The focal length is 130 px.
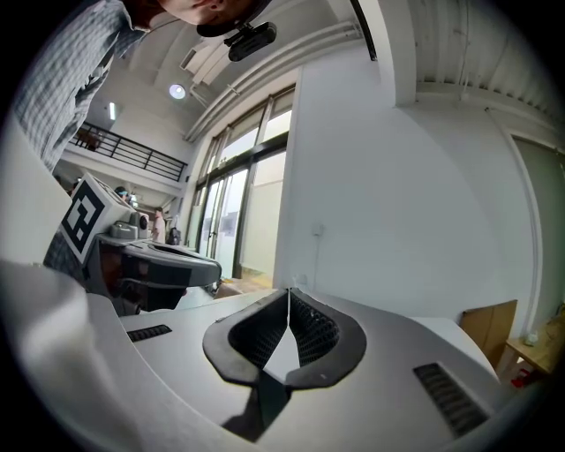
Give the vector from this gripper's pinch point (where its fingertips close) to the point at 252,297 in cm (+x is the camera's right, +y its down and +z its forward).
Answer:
(-21.6, 42.7, 68.7)

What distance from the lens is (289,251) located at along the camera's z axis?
3.660 ft

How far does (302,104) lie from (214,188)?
275.7 centimetres

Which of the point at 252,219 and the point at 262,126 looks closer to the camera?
the point at 252,219

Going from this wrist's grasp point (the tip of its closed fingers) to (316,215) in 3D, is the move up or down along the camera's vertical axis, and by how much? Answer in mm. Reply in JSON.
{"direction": "up", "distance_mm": 122}

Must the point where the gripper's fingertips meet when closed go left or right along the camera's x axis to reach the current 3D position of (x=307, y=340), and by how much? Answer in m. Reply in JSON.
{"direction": "right", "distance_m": 0.022}

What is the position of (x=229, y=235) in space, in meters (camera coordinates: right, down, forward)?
(-0.979, 0.187, 2.215)

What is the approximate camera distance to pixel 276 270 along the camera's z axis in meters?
1.12

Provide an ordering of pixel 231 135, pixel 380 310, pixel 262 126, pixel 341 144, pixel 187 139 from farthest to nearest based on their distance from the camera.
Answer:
pixel 187 139 > pixel 231 135 > pixel 262 126 > pixel 341 144 > pixel 380 310

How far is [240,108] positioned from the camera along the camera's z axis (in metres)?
3.14

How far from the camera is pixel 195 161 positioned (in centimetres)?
393.2

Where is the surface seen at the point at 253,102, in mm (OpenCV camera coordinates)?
(-929, -3488, 2982)

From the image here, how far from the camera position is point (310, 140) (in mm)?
1217

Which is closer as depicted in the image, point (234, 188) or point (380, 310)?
point (380, 310)

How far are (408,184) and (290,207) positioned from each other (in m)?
0.94

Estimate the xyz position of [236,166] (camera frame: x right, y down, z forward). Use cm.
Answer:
(-104.8, -121.8, 257.0)

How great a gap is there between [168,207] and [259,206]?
5.54 meters

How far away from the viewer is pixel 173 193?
4.33 metres

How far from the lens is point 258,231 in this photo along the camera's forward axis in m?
1.88

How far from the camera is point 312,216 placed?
1054mm

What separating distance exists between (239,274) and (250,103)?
173.02 inches

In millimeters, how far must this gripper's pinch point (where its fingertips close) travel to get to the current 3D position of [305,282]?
713

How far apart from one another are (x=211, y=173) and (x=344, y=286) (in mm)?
3943

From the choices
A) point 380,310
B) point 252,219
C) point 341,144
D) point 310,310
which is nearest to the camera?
point 310,310

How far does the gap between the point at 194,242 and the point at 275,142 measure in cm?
317.8

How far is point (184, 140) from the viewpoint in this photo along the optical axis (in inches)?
171.49

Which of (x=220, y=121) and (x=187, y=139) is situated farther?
(x=187, y=139)
